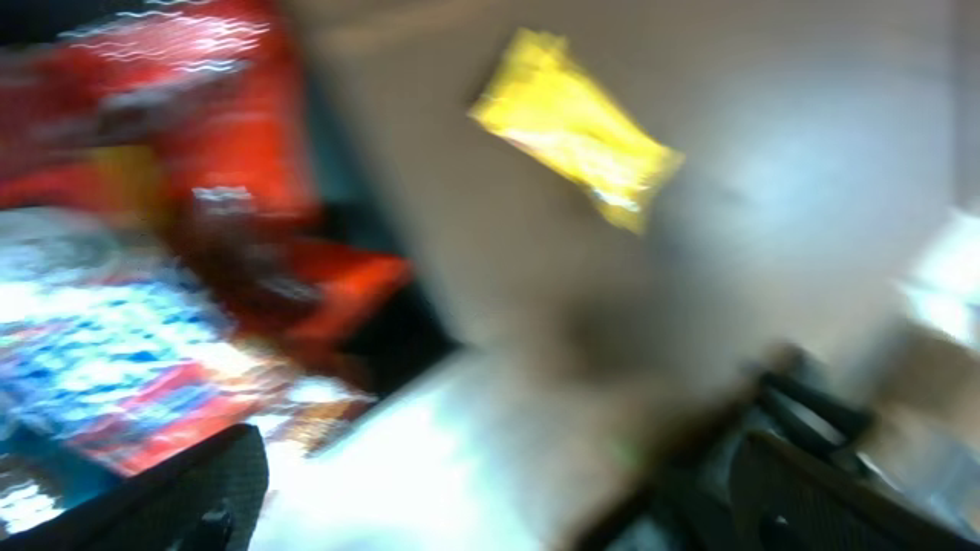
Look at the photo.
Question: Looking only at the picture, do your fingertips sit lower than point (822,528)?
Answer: no

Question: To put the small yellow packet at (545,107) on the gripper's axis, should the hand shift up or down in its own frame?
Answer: up

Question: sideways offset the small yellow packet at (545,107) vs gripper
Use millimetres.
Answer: right: 31 millimetres

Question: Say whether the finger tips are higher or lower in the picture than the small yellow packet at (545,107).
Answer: lower

